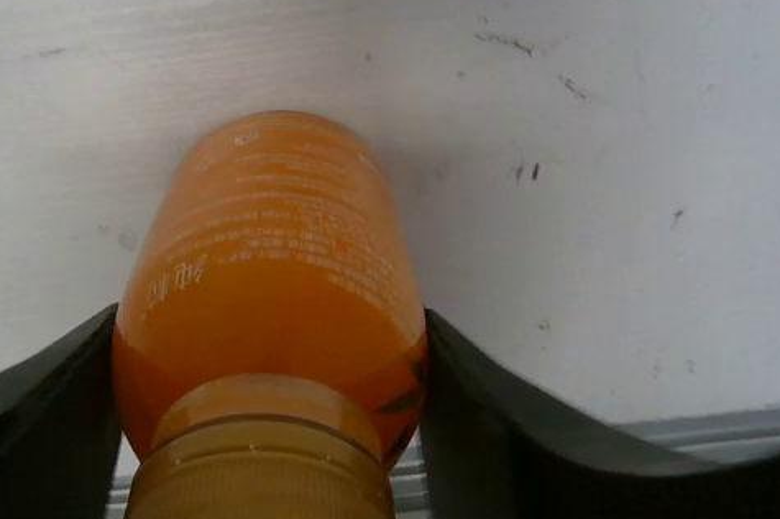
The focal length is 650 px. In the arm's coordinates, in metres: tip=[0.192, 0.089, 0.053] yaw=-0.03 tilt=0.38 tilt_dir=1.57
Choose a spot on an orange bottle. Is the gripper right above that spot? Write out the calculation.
Orange bottle: pixel (270, 242)
Spot straight below the gripper: (283, 233)
Error right in the image ≈ 0.001 m
Error up in the image ≈ 0.033 m
Image right, in the arm's axes = (cos(yaw), sin(yaw)) = (cos(-0.03), sin(-0.03)) = (1.000, -0.030)
Image up, in the arm's axes = (-sin(yaw), cos(yaw)) = (0.030, 1.000)
Move = error right * image right + error up * image up = 0.001 * (1.000, -0.030) + 0.033 * (0.030, 1.000) = (0.002, 0.033) m
Goal = tip + move = (0.192, 0.089) + (0.002, 0.033) = (0.194, 0.122) m
Length of the move = sqrt(0.002^2 + 0.033^2) = 0.033 m
Lined up (within 0.02 m)? 0.033 >= 0.02, so no
